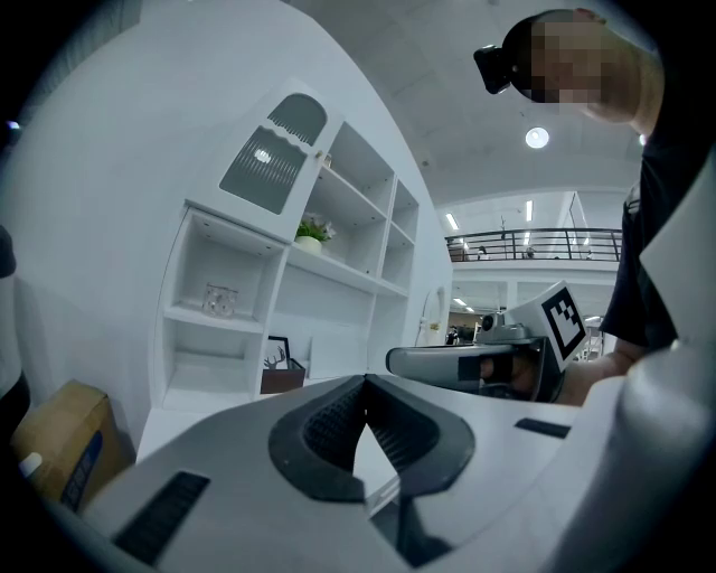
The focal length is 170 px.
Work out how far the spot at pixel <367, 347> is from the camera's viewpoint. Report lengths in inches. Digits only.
41.6
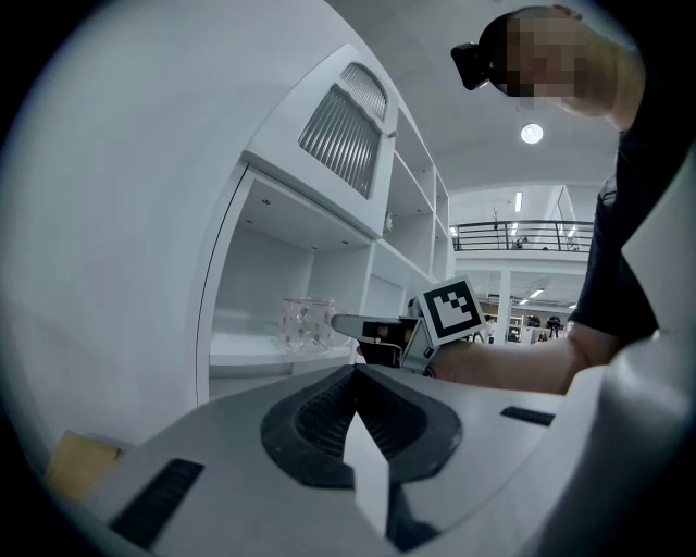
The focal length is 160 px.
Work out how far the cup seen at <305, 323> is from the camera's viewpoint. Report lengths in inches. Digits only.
9.2
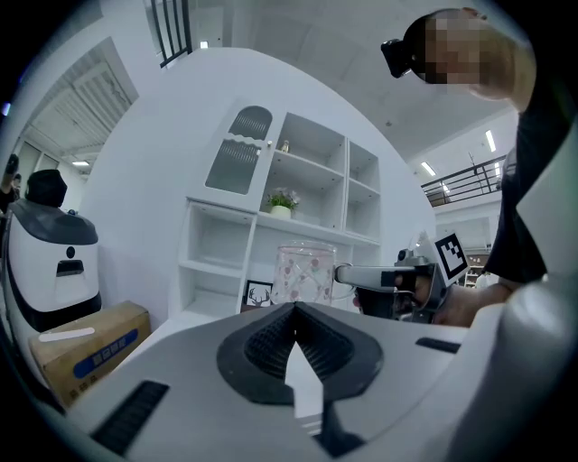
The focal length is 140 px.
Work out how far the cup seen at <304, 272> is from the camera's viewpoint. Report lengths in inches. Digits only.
6.6
